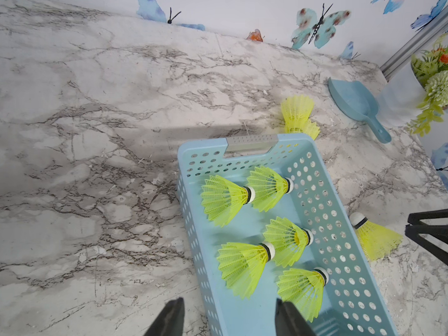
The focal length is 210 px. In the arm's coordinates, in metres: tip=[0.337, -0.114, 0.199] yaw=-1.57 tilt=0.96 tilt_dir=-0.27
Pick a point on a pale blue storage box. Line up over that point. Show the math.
Pale blue storage box: pixel (331, 232)
Spot straight below the gripper: (172, 301)
Gap right in the image ≈ 0.209 m
Gap up in the image ≈ 0.083 m
Image right, in the arm's axes = (cos(yaw), sin(yaw)) = (cos(-1.57), sin(-1.57)) = (0.001, -1.000)
Image up, in the arm's axes = (-sin(yaw), cos(yaw)) = (1.000, 0.001)
Move = gap right × image right + gap up × image up = 0.209 × (0.001, -1.000) + 0.083 × (1.000, 0.001) = (0.083, -0.209) m
Goal = tip + move = (0.337, -0.114) + (0.083, -0.209) = (0.420, -0.323) m
Distance to move = √(0.083² + (-0.209)²) = 0.225 m
Lined up before the move (within 0.02 m)? 0.225 ≥ 0.02, so no
